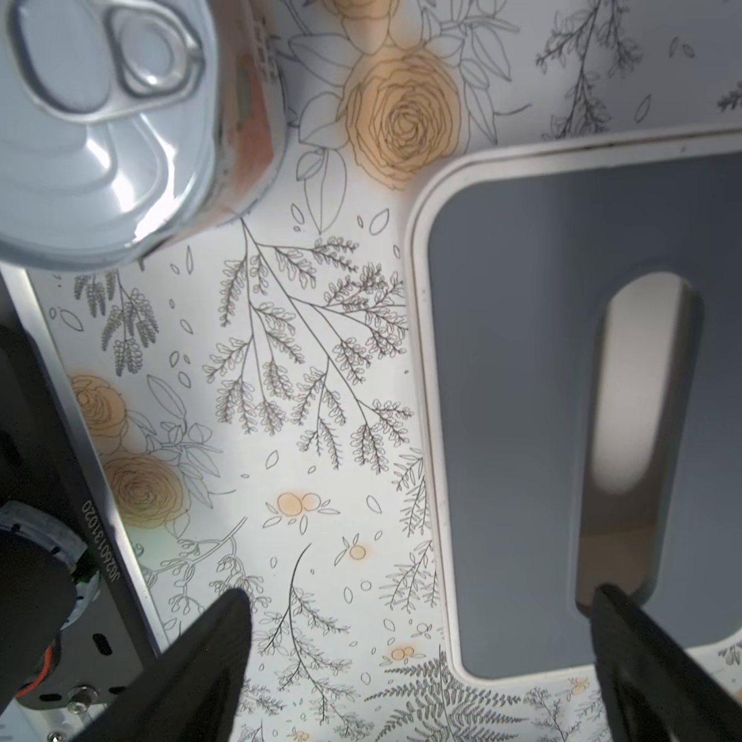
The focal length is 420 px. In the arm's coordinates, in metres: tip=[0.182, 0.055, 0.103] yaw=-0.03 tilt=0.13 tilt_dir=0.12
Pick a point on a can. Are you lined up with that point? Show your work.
Can: pixel (41, 115)
Spot straight below the gripper: (387, 398)
Gap right in the image ~ -0.067 m
Gap up in the image ~ 0.094 m
Image right, in the arm's axes = (cos(yaw), sin(yaw)) = (cos(-0.03), sin(-0.03)) = (1.000, -0.030)
Image up, in the arm's axes = (-sin(yaw), cos(yaw)) = (0.030, 1.000)
Move = gap right * image right + gap up * image up = -0.067 * (1.000, -0.030) + 0.094 * (0.030, 1.000) = (-0.064, 0.096) m
Target = tip + move = (0.182, 0.055) + (-0.064, 0.096) = (0.118, 0.151) m
Distance to move = sqrt((-0.064)**2 + 0.096**2) = 0.115 m
Lined up (within 0.02 m)? 0.115 >= 0.02, so no
